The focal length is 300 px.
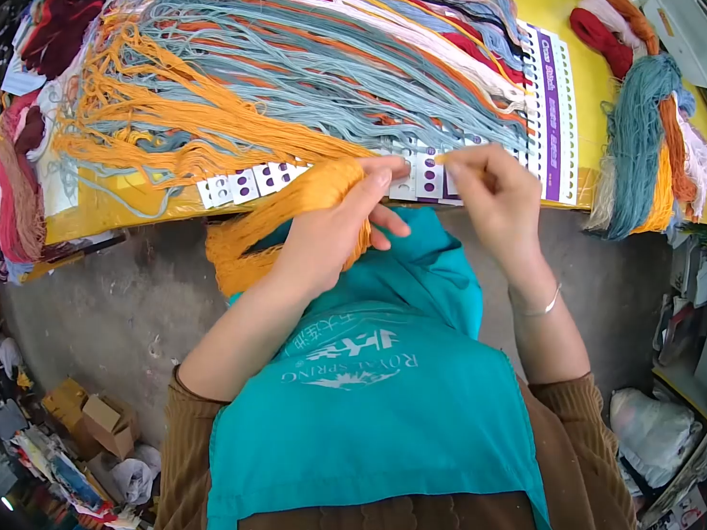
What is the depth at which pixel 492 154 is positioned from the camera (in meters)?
0.203

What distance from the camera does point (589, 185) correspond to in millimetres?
284

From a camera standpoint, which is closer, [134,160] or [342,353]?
[342,353]

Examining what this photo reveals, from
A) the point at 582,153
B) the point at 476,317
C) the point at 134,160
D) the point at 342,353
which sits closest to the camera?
the point at 342,353

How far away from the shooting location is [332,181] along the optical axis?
22.4 centimetres

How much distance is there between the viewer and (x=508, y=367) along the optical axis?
0.725ft

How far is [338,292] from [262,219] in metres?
0.140

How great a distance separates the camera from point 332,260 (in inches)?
9.00

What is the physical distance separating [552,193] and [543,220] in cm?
80.9

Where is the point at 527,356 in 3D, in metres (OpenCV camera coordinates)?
(0.208, 0.111, 0.296)

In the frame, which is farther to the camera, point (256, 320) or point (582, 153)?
point (582, 153)

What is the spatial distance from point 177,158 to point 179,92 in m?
0.088

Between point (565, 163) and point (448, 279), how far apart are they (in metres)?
0.236

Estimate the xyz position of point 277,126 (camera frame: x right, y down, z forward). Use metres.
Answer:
(-0.082, -0.147, 0.282)

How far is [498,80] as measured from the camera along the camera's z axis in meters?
0.256

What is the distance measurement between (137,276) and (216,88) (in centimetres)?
124.3

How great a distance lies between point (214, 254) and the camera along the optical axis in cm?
47.9

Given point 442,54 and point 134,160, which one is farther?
point 134,160

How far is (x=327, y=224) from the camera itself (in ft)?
0.715

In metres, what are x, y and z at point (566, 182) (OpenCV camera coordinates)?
(0.268, -0.104, 0.288)

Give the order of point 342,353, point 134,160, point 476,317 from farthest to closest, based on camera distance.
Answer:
point 476,317, point 134,160, point 342,353

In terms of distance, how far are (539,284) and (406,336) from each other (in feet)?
0.452

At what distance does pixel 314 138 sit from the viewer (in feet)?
0.941
